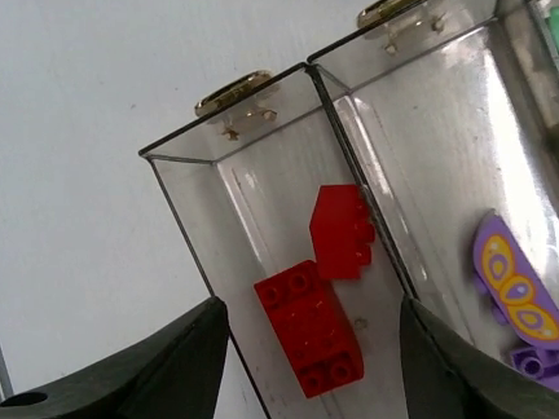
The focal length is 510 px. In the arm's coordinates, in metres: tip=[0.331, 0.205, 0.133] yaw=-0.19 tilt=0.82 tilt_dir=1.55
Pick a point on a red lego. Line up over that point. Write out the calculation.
Red lego: at (309, 321)
Where the gripper would land: (362, 270)
Error right in the image ≈ -0.023 m
Error up in the image ≈ -0.024 m
Image right, in the arm's axes = (cos(yaw), sin(yaw)) = (cos(-0.19), sin(-0.19)) = (0.982, -0.189)
Image up, in the arm's axes = (-sin(yaw), cos(yaw)) = (0.189, 0.982)
Move = error right × image right + error up × image up = -0.023 × (0.982, -0.189) + (-0.024) × (0.189, 0.982) = (-0.027, -0.019) m
Target = tip + move = (0.331, 0.205) + (-0.027, -0.019) = (0.304, 0.186) m
Distance to move = √((-0.027)² + (-0.019)²) = 0.033 m
Lined up before moving (within 0.02 m)? 0.033 ≥ 0.02, so no
